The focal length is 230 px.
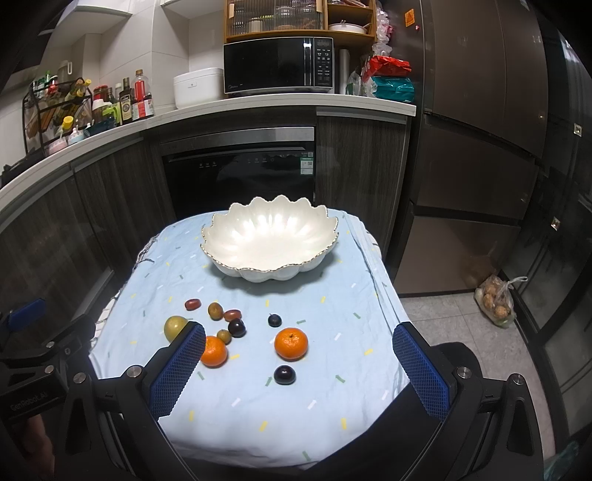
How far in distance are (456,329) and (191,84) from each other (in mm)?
1625

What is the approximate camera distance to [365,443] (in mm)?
191

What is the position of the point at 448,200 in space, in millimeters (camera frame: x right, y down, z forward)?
(544, -199, 688)

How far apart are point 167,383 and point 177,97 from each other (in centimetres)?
115.3

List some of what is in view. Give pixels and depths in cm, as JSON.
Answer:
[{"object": "scalloped bowl", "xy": [222, 240], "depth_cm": 49.4}]

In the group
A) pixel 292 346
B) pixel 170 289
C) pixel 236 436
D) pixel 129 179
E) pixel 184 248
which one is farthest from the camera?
pixel 129 179

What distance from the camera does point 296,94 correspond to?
567 mm

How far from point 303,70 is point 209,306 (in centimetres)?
88.1

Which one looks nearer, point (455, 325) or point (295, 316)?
point (295, 316)

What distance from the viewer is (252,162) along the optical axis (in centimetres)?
74.1

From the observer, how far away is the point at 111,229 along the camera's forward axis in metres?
0.53

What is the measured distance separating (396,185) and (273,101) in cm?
53.3

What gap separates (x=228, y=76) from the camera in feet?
2.22

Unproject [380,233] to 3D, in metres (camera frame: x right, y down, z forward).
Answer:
(0.339, -0.092, 0.914)

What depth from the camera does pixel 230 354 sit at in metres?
0.30

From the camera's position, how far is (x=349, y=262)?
0.46 m

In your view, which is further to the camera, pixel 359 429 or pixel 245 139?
pixel 245 139

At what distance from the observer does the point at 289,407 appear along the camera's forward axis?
239 millimetres
